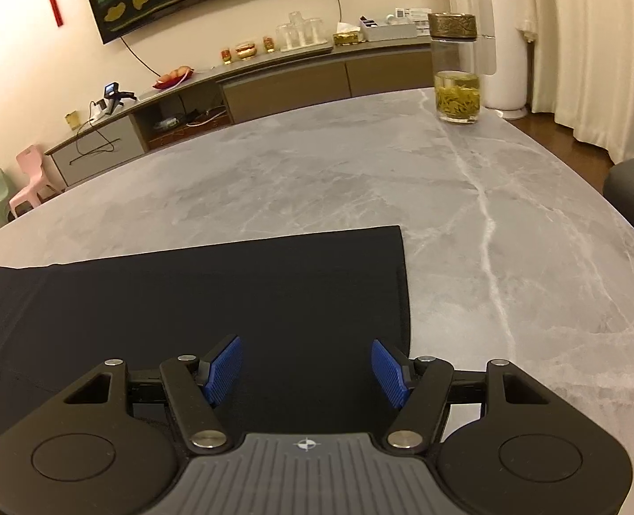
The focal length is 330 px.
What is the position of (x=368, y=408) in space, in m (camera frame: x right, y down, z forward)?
(0.029, 0.083, 0.169)

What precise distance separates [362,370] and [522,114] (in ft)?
6.609

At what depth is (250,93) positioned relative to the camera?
1.455m

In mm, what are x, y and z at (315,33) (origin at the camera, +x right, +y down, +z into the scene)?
(-4, -1201, 1494)

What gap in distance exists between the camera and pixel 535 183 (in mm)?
291

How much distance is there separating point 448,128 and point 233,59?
65.66 inches

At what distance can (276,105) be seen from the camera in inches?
59.47

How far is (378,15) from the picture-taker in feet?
5.098

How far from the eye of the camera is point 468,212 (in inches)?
10.91

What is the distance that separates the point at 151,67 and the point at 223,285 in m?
1.945

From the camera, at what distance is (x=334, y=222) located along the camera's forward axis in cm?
30.0

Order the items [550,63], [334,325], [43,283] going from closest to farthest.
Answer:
1. [334,325]
2. [43,283]
3. [550,63]

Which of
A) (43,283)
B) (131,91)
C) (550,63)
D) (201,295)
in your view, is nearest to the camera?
(201,295)

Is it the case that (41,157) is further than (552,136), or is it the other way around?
(41,157)

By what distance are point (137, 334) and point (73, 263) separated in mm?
213

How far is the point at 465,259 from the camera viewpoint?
0.779 ft

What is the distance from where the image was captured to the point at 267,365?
0.667 feet

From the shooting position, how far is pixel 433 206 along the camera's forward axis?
29.2 centimetres

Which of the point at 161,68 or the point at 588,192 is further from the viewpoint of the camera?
the point at 161,68

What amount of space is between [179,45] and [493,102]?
1.787 meters

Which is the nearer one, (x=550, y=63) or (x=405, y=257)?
(x=405, y=257)

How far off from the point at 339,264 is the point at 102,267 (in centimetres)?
27.5

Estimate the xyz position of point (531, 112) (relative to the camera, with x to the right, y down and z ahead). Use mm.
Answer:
(1329, -902, 1598)
